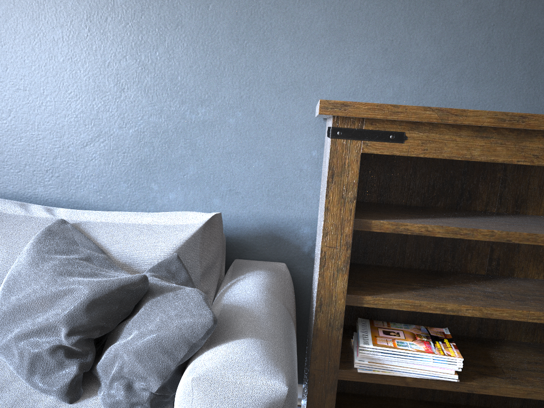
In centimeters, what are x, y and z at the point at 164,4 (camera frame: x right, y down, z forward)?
(-38, -73, 167)

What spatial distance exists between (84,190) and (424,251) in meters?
1.30

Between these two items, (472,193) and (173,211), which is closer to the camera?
(472,193)

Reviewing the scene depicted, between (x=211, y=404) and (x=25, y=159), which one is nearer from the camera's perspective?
(x=211, y=404)

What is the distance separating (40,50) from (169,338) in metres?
1.26

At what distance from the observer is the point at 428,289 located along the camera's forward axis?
151 cm

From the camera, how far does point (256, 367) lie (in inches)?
38.9

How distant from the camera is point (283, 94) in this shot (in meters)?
1.70

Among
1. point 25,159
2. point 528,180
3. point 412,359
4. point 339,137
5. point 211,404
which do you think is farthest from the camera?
point 25,159

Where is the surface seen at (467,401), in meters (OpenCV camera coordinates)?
(0.75, 0.73, 1.81)

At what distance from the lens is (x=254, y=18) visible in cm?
166

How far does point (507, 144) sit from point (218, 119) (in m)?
0.96

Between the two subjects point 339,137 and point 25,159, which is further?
point 25,159

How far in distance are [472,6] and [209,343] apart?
139cm

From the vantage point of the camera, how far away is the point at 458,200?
65.9 inches

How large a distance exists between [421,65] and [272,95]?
53 cm

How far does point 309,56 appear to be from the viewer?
5.46 feet

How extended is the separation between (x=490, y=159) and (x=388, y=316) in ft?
2.45

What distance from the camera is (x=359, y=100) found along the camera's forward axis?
1681 millimetres

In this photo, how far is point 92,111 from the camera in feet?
5.76

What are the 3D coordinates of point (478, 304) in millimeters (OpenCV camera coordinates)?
(617, 276, 1404)

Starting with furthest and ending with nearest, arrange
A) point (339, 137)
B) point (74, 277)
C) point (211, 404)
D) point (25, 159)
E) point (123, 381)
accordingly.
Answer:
1. point (25, 159)
2. point (339, 137)
3. point (74, 277)
4. point (123, 381)
5. point (211, 404)

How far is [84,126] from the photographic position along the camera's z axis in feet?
5.80
